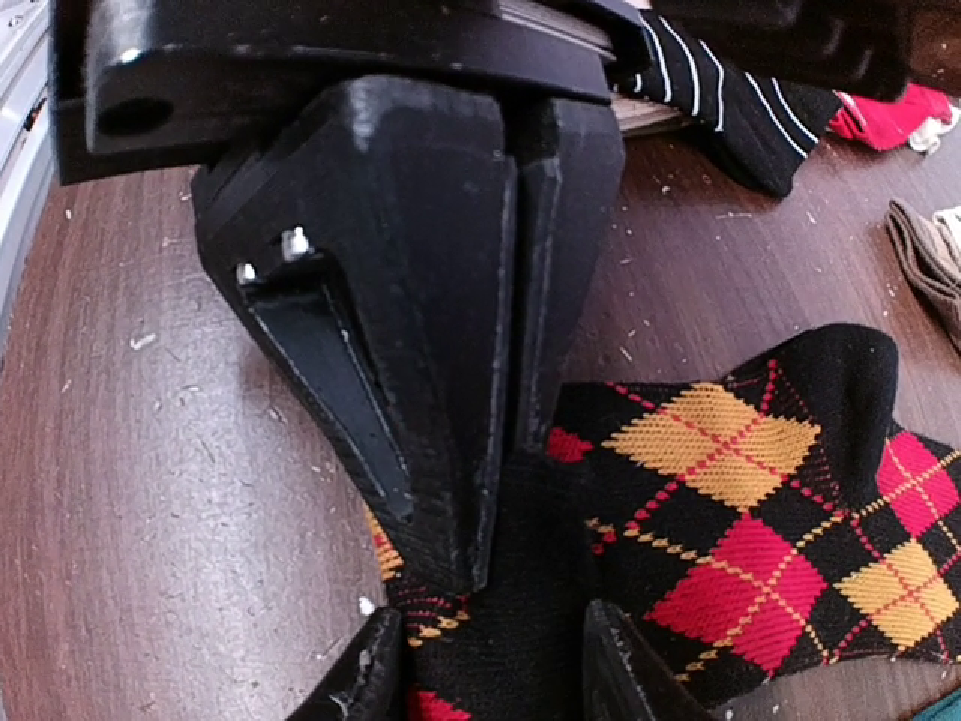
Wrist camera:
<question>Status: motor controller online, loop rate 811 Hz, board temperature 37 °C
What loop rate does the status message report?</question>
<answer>The reported loop rate is 811 Hz.</answer>
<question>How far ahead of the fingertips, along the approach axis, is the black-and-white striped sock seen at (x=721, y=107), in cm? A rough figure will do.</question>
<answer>About 11 centimetres, forward only.</answer>
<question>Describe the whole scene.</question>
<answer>A black gripper is reaching down over a dark brown wood-grain surface with several pieces of clothing on it. Patterned black, red and yellow fabric lies by the jaws, and more items sit toward the top right. Small bits of pale lint are scattered over the surface.</answer>
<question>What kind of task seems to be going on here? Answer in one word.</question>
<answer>Sorting</answer>
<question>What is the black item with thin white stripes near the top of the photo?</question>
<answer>It looks like a striped sock.</answer>
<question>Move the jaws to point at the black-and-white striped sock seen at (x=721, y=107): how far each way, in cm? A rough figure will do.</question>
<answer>Move 8 centimetres to the right and 11 centimetres up.</answer>
